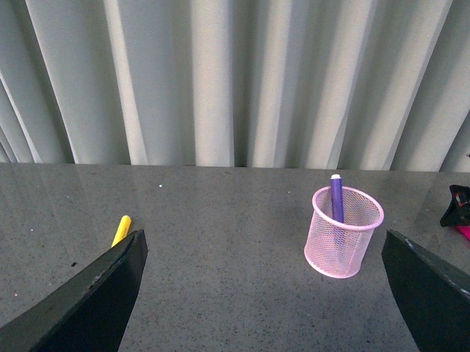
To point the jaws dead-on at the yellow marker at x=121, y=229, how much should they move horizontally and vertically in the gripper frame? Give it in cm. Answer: Left 18.5 cm; down 22.4 cm.
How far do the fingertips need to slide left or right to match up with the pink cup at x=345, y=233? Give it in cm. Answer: Right 12.5 cm.
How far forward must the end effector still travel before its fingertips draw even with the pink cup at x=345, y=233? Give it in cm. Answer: 19.7 cm.
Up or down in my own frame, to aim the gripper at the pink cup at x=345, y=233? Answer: Down.
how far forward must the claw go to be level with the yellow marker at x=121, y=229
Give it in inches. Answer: 10.9 in.
